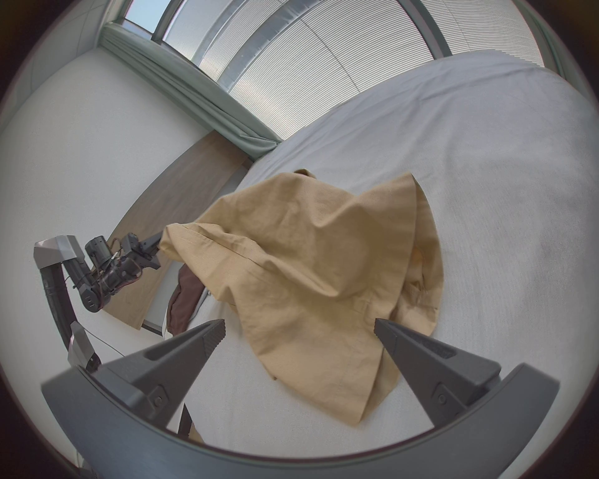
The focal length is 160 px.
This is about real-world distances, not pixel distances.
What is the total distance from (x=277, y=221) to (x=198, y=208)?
103.1cm

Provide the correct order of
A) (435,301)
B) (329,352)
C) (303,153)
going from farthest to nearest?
(303,153)
(329,352)
(435,301)

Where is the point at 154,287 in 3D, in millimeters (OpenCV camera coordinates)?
(-794, 264, 678)

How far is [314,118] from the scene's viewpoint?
1.012 m

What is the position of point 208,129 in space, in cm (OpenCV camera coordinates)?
(-77.7, -94.1, 110.2)

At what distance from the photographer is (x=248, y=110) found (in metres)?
0.974

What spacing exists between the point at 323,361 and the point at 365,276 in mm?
77

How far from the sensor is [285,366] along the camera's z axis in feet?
0.376

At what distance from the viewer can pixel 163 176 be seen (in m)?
0.805

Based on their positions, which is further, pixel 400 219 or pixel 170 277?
pixel 170 277

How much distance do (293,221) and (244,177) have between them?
1.167 meters

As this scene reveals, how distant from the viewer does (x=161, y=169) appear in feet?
2.706

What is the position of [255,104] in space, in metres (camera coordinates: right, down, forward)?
(-0.327, -1.021, 0.979)

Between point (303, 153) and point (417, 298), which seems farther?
point (303, 153)

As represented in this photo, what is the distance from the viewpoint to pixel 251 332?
5.42 inches

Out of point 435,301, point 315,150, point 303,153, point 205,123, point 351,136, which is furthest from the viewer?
point 205,123

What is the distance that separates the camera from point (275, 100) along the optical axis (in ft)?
3.106

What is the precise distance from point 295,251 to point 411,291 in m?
0.104

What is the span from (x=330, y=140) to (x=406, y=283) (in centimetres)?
48.3

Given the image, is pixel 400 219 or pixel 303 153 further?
pixel 303 153

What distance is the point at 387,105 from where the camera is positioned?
353 millimetres

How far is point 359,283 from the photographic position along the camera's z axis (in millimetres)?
114

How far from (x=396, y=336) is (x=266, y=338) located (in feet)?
0.365
